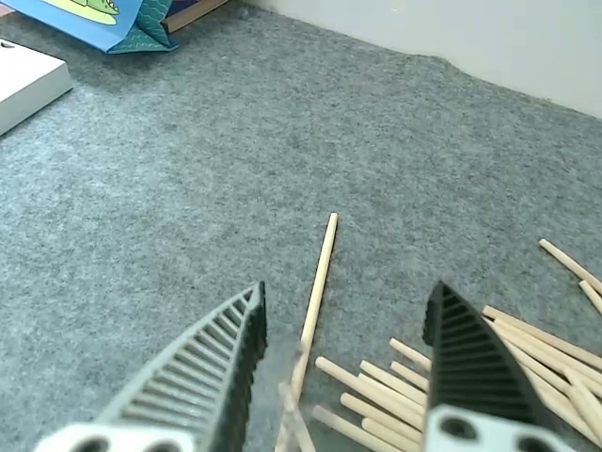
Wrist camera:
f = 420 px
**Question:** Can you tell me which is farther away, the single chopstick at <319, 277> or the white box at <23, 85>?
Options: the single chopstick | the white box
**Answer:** the white box

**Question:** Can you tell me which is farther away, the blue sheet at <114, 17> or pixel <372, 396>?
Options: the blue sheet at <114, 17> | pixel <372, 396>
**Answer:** the blue sheet at <114, 17>

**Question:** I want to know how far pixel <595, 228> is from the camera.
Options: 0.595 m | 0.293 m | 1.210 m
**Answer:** 0.293 m

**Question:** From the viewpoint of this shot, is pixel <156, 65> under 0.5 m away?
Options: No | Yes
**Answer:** Yes

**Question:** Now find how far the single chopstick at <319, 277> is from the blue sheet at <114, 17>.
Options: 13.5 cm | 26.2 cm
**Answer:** 26.2 cm

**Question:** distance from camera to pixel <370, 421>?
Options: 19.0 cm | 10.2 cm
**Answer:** 19.0 cm

